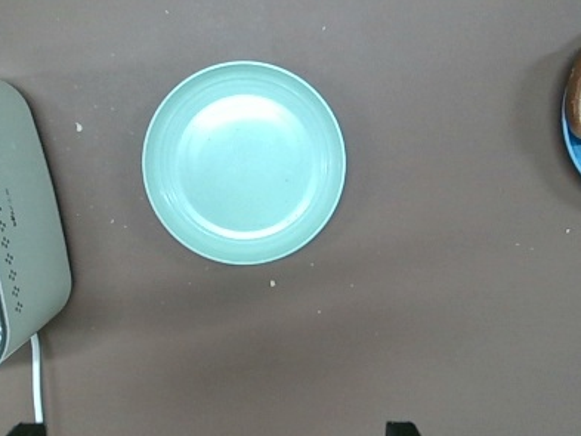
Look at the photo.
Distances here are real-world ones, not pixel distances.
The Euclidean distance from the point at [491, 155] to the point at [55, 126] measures 0.446 m.
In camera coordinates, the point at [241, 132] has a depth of 0.572 m.
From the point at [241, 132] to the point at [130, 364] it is 0.274 m.
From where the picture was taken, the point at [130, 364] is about 0.606 m away.
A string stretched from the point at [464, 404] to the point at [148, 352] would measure 0.348 m.
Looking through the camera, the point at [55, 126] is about 0.566 m away.
